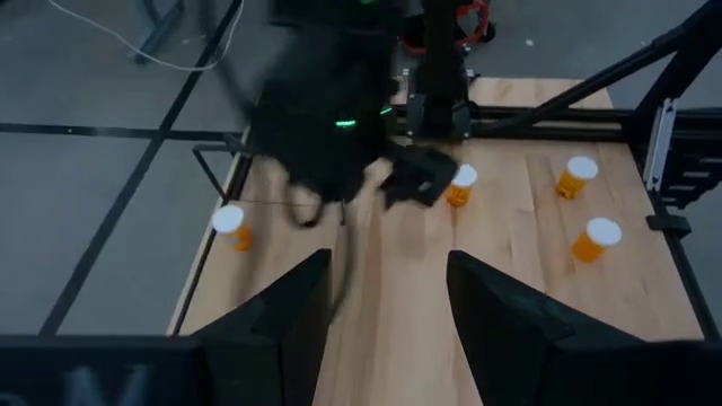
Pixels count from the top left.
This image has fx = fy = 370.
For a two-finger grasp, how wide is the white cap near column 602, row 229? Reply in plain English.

The true width of the white cap near column 602, row 229 is 4.6 cm.

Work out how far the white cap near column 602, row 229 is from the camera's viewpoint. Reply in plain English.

The estimated depth of the white cap near column 602, row 229 from the camera is 52.0 cm.

